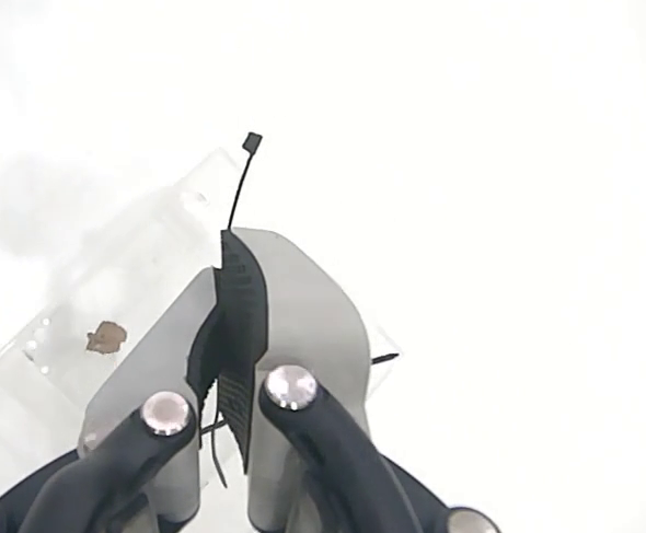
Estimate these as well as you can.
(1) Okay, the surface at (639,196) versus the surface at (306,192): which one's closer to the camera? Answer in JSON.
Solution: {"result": "surface at (306,192)"}
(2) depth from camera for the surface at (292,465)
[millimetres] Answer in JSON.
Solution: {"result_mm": 84}
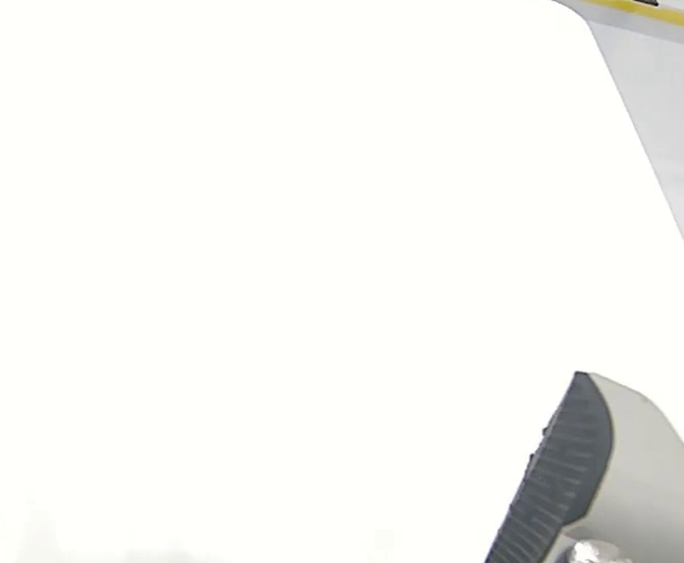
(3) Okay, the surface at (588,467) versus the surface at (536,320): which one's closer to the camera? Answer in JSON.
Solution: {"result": "surface at (588,467)"}
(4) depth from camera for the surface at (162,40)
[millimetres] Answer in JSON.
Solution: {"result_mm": 347}
